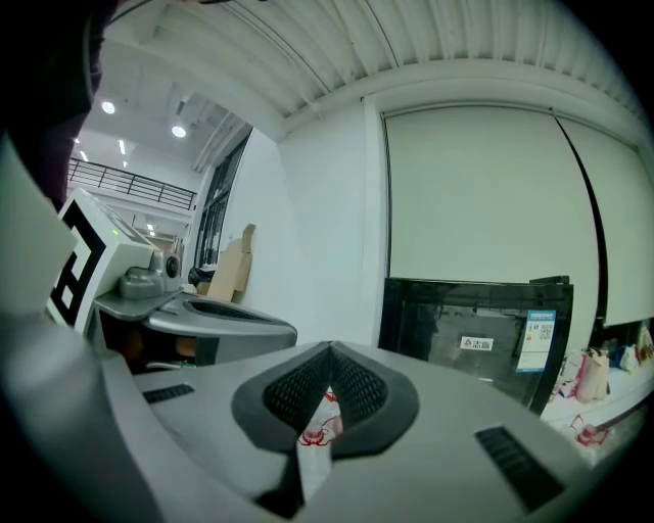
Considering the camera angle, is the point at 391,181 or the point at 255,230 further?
the point at 255,230

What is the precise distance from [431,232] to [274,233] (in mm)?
1253

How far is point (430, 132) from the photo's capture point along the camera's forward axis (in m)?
0.862

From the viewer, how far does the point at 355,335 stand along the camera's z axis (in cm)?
84.3

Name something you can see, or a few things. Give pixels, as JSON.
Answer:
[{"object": "fridge", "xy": [476, 328]}]

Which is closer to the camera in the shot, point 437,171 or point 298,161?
point 437,171

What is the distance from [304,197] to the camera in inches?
47.99

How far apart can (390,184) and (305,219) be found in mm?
692

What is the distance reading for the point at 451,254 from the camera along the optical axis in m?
0.771

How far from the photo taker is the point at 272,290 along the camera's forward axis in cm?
128.2

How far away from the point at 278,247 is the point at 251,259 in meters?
0.462

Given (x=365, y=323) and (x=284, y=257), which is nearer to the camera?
(x=365, y=323)

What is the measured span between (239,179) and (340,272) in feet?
7.730

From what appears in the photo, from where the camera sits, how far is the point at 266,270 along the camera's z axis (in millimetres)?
1364

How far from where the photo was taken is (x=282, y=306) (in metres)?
1.188

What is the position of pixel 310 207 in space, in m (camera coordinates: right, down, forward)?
(-0.158, -0.430, 1.163)

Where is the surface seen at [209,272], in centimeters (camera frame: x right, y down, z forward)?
(-195.1, 15.0, 214.4)

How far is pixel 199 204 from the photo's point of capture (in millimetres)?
3821
